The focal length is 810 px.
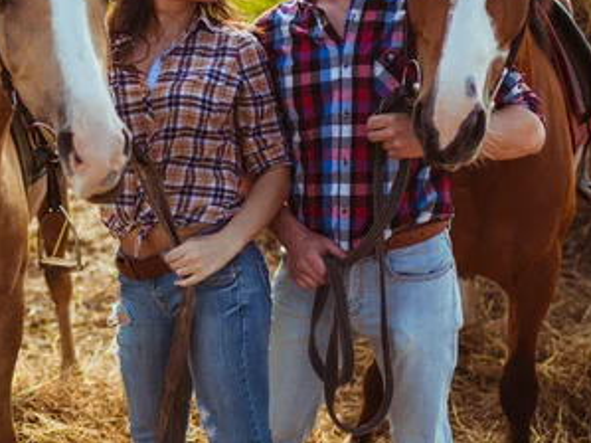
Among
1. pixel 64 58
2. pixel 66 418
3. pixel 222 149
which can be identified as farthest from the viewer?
pixel 66 418

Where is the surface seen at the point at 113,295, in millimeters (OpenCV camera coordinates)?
(-1097, 447, 4849)

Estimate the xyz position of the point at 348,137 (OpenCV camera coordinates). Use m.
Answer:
(0.13, -0.20, 1.99)

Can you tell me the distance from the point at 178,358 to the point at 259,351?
199mm

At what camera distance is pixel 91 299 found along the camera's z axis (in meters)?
4.80

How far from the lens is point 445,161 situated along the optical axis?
5.70 feet

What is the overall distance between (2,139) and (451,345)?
51.6 inches

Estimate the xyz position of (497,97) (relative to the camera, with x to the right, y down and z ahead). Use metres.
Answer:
(0.50, -0.31, 2.06)

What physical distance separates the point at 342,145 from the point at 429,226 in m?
0.30

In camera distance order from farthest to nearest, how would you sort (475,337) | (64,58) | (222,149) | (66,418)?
(475,337)
(66,418)
(222,149)
(64,58)

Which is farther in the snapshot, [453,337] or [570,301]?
[570,301]

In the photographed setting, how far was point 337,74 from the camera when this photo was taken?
1.97 m

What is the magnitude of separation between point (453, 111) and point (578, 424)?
88.9 inches

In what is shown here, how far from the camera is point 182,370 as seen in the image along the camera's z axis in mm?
1896

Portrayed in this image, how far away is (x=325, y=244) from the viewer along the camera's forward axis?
79.8 inches

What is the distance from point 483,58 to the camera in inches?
70.0

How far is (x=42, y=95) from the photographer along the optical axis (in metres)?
1.62

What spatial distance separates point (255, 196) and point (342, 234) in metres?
0.25

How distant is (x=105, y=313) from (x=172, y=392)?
2.79 meters

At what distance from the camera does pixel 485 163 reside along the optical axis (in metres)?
2.67

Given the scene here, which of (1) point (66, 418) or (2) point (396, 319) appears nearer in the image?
(2) point (396, 319)

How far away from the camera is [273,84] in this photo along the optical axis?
2027 millimetres
